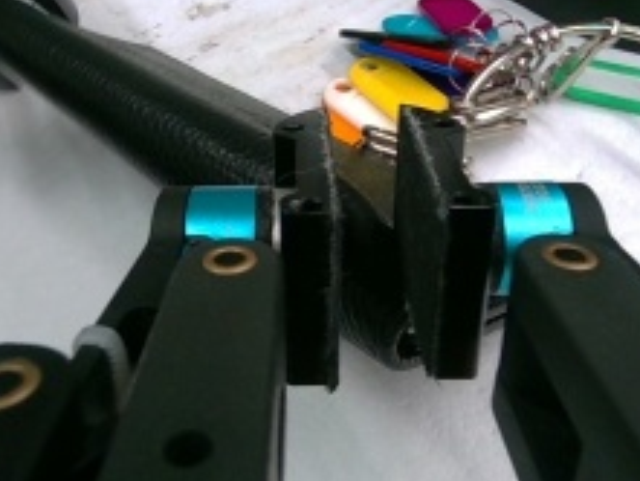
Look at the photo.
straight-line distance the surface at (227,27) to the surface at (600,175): 17 centimeters.
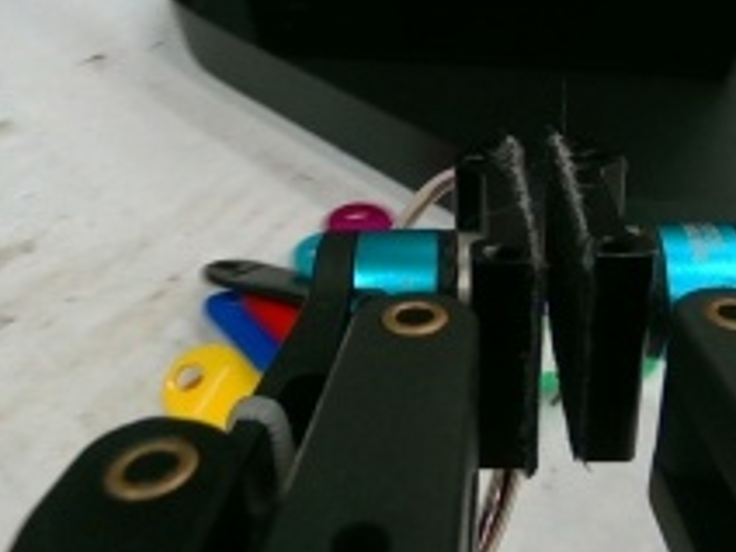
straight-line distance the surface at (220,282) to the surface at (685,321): 17 centimeters.
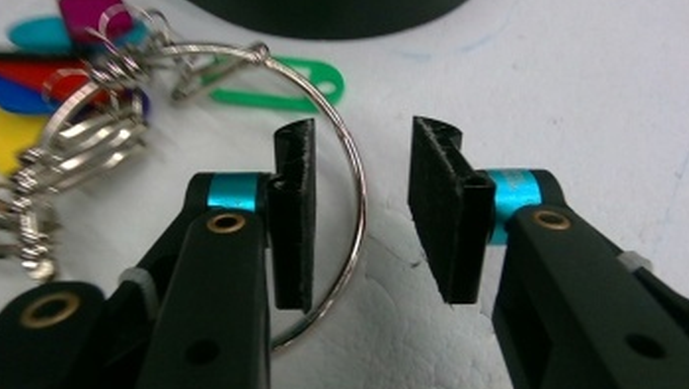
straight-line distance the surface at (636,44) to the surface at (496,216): 13 centimeters.
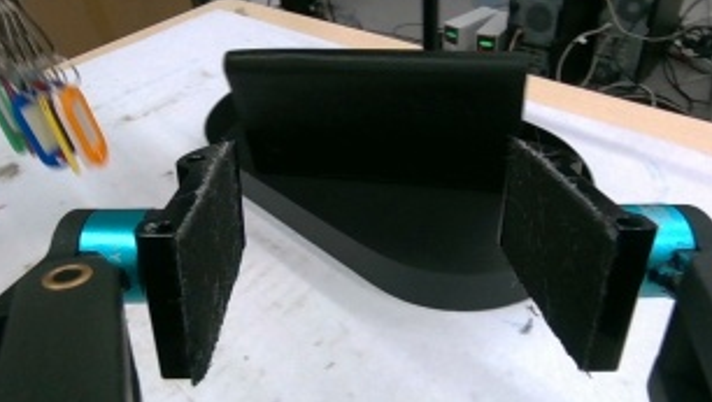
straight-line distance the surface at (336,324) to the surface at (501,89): 16 centimeters.
